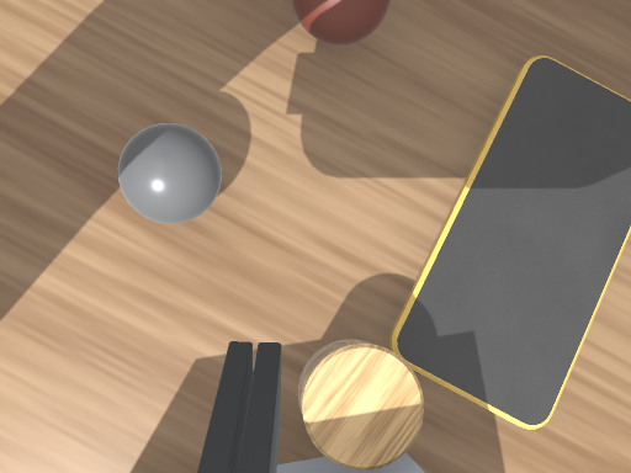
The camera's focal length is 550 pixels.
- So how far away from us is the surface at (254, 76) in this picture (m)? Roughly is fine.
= 0.25
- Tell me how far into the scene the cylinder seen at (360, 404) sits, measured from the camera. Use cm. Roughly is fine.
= 20
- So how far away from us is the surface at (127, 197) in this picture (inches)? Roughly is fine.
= 8
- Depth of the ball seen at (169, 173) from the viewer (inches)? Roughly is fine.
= 8
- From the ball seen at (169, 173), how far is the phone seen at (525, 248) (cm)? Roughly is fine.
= 15
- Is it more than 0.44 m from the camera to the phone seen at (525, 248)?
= No
